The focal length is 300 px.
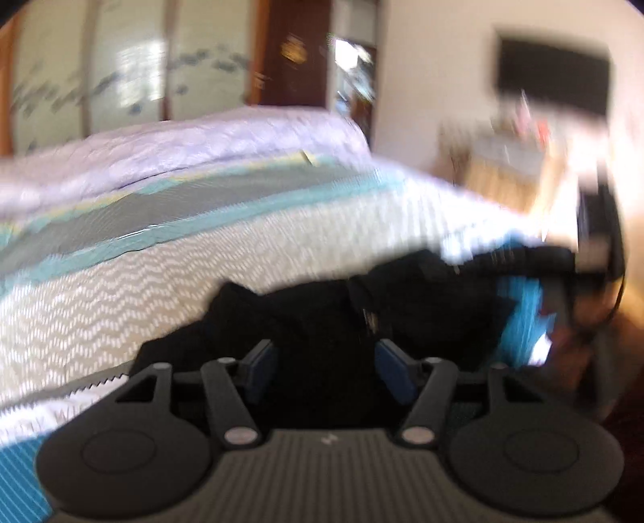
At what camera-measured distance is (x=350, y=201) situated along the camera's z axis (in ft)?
2.337

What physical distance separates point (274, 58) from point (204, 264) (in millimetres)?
2554

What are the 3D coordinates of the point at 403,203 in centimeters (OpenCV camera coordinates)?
(18.5, -18.2, 72.1)

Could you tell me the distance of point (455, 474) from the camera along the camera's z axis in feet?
0.152

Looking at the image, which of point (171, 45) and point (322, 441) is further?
point (171, 45)

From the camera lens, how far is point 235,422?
64mm

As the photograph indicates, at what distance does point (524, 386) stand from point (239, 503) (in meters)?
0.081

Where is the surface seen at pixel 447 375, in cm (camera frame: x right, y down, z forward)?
(3.6, 3.0, 8.4)

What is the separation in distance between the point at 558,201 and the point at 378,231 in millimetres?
1453

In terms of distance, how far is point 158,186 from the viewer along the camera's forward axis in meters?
0.754

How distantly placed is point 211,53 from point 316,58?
112.4 centimetres

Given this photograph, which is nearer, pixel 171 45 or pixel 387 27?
pixel 171 45

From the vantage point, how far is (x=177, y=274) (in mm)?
415

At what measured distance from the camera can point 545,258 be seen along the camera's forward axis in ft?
0.596

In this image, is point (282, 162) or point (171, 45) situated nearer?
point (282, 162)

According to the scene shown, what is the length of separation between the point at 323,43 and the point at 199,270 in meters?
3.003

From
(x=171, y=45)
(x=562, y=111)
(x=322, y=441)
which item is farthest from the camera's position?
(x=171, y=45)

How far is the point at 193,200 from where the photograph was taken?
670mm

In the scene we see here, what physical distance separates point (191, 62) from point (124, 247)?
80.98 inches

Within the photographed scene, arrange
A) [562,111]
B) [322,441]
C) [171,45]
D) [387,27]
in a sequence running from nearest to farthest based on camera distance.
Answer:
[322,441]
[562,111]
[171,45]
[387,27]

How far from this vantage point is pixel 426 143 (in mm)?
1923

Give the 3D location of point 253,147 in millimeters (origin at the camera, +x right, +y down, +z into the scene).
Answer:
(-303, -514, 1095)

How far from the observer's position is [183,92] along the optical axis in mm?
1758
